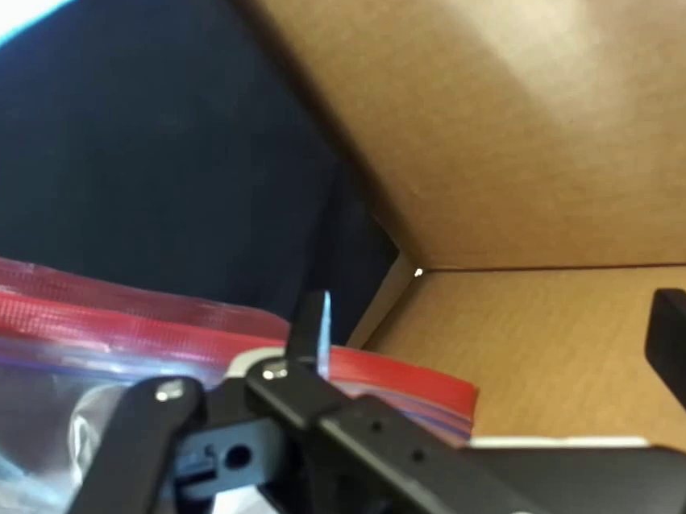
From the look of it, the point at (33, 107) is 20 cm from the camera.
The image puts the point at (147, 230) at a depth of 22 cm.
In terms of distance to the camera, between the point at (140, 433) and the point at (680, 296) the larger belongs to the point at (680, 296).
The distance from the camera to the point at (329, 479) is 10 cm.
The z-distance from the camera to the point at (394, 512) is 8 cm.
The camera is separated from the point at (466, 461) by 8 cm.
